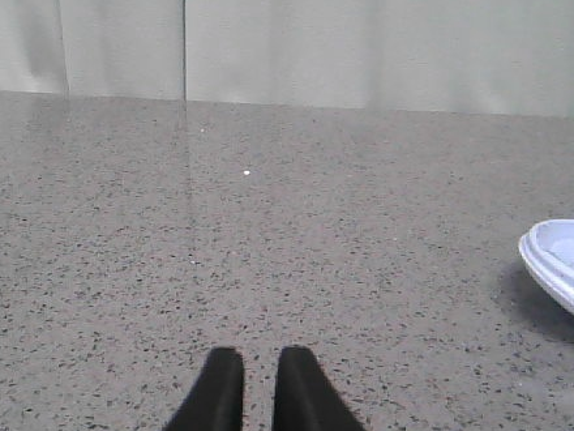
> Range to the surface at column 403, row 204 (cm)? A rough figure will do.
around 42 centimetres
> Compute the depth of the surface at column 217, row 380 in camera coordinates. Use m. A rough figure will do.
around 0.10 metres
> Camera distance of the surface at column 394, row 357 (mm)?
around 268 millimetres
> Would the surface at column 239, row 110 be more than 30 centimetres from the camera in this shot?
yes
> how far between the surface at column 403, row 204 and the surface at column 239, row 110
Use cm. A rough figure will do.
around 24 centimetres
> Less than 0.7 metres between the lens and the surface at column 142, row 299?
yes
